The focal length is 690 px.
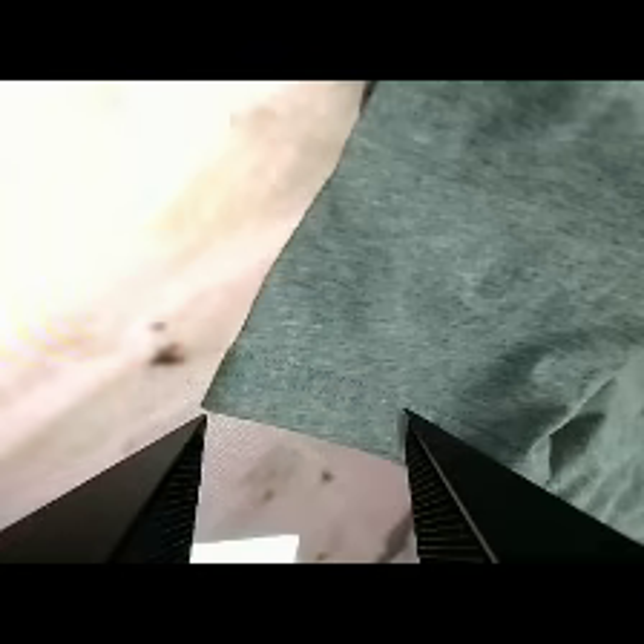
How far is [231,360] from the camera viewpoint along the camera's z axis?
22.8 centimetres

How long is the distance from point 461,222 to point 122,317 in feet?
0.399

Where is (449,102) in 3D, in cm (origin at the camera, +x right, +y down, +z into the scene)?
(4.8, -7.3, 21.9)

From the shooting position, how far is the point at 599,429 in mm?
350

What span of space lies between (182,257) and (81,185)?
0.035 metres

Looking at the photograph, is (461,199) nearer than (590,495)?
Yes

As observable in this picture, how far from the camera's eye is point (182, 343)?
21.6 cm

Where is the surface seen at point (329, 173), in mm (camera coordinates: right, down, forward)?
(9, -49, 214)

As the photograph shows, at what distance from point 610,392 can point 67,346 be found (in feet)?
0.861

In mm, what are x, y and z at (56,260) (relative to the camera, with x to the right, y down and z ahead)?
(-67, -20, 189)

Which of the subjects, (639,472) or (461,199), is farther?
(639,472)

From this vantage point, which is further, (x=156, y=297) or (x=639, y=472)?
(x=639, y=472)

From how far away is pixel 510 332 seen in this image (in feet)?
0.919

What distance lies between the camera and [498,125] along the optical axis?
0.760 ft

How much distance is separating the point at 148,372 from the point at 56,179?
6.5 centimetres

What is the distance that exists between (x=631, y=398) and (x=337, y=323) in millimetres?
192

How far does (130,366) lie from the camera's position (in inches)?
8.34

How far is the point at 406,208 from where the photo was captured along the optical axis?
0.232 meters

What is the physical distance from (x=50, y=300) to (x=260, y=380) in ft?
0.249

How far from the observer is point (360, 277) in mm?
237

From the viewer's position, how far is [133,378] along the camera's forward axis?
21.4 centimetres
